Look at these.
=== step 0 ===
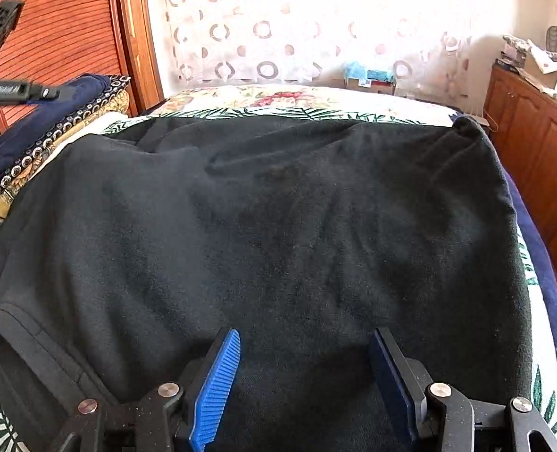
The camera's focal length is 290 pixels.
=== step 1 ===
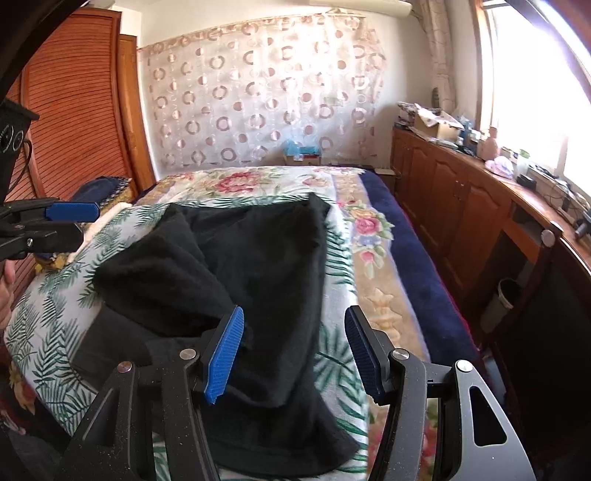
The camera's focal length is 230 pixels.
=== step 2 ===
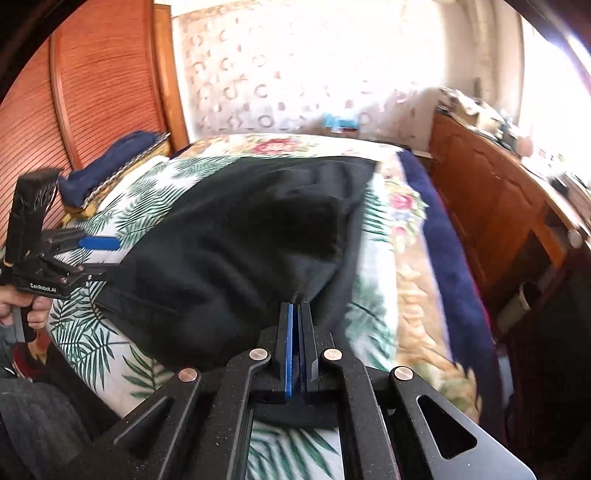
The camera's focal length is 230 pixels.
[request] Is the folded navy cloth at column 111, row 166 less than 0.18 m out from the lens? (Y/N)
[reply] N.
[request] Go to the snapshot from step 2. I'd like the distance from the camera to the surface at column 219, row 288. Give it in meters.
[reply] Close to 0.174 m.
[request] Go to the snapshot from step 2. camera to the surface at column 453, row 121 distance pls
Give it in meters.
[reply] Depth: 1.099 m.
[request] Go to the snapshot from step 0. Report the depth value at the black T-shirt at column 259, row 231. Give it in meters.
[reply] It's roughly 0.153 m from the lens.
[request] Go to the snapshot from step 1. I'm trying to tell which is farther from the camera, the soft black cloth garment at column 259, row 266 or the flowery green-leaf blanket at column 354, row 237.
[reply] It would be the flowery green-leaf blanket.
